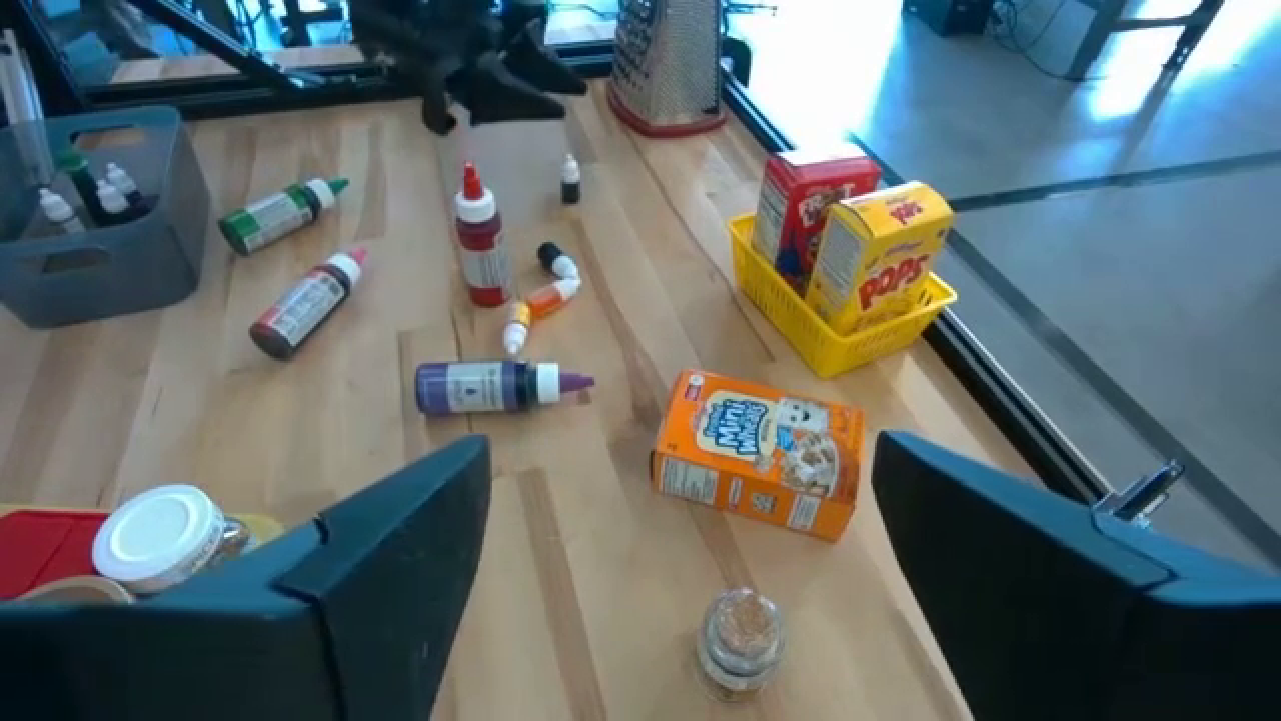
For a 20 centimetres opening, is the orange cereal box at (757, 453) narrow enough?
Yes.
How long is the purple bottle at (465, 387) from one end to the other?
About 11.8 centimetres.
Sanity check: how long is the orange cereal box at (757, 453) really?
About 11.9 centimetres.
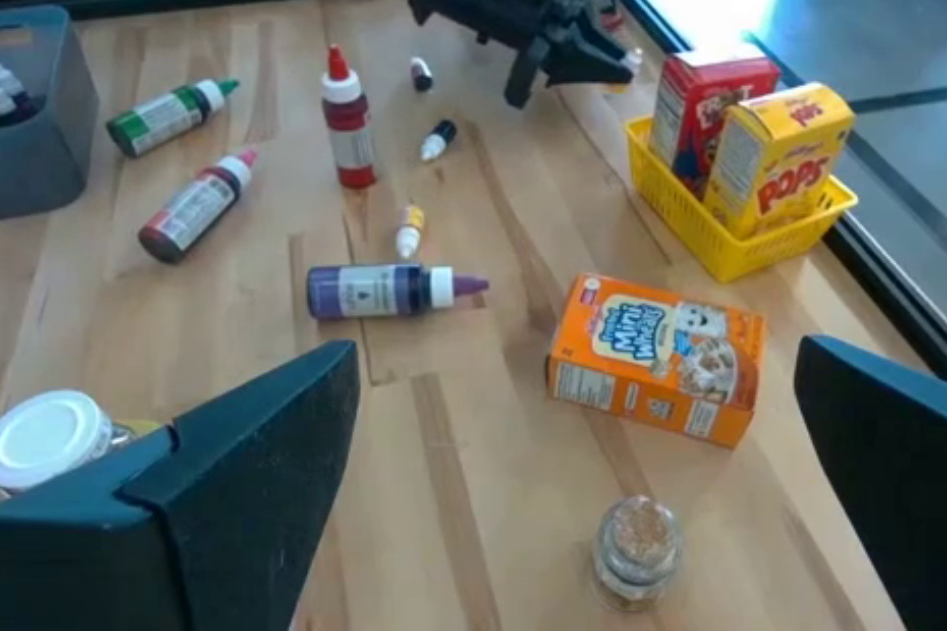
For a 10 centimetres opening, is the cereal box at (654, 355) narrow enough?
Yes.
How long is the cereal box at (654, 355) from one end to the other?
About 11.8 centimetres.
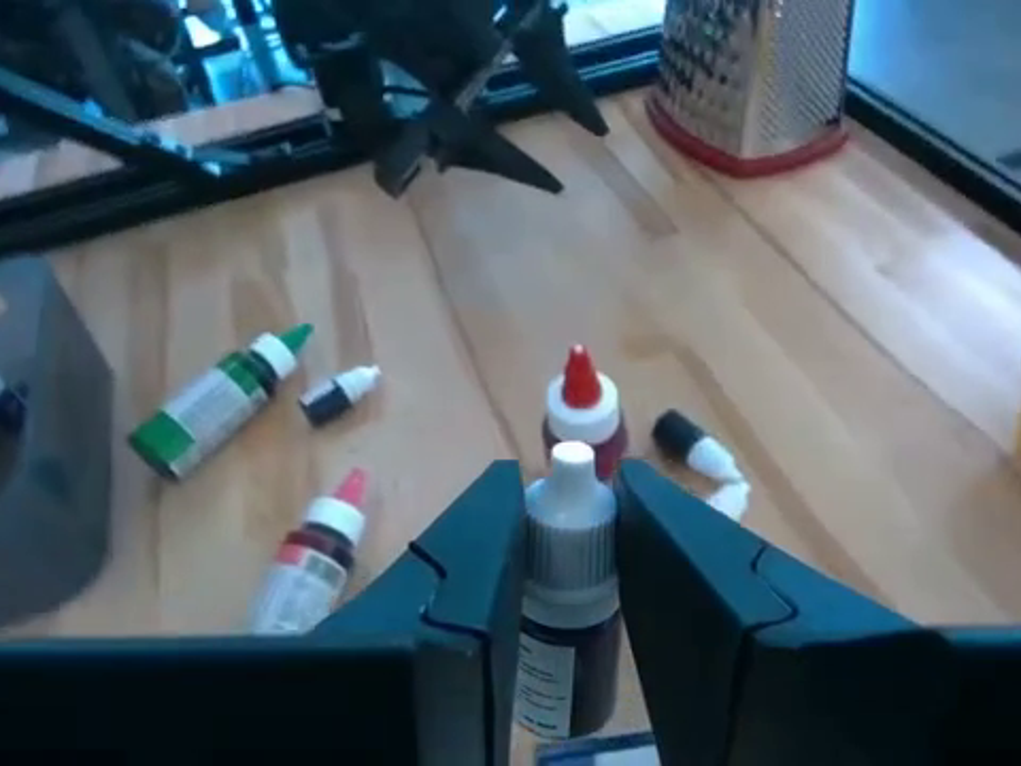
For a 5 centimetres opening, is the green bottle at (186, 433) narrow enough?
Yes.
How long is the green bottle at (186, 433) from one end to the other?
About 11.7 centimetres.
